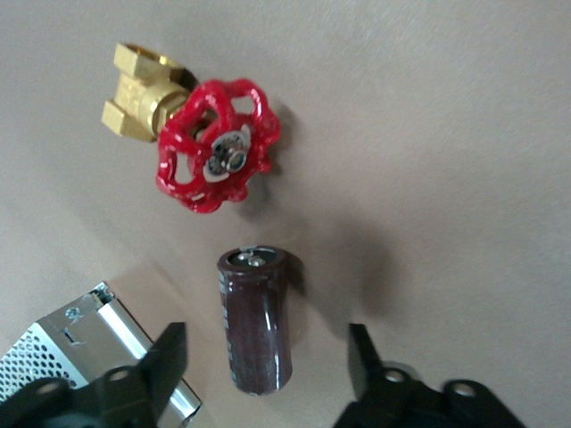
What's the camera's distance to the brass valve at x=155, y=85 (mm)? About 133 mm.
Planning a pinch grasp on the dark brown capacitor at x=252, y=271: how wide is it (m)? About 0.027 m.
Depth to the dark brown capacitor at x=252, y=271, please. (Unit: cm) About 14.1 cm.
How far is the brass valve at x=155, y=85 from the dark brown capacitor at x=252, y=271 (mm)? About 82 mm.
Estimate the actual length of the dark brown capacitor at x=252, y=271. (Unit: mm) About 66 mm.
